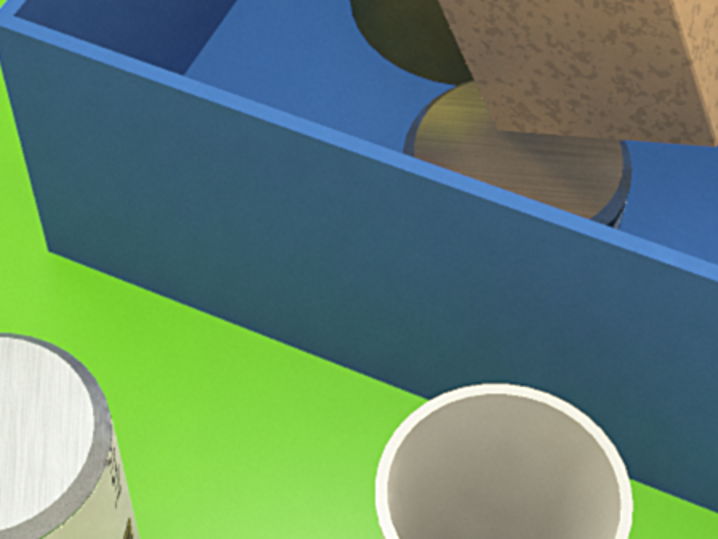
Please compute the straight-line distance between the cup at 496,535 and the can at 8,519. around 6.7 in
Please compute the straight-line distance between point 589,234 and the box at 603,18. around 3.6 in
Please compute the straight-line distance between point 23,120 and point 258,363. around 4.7 in
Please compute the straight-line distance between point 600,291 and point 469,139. around 5.0 in
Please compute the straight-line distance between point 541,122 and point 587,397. around 4.3 in
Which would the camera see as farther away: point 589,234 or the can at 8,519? point 589,234
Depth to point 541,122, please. around 21.0 in
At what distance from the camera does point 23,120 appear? around 19.6 in
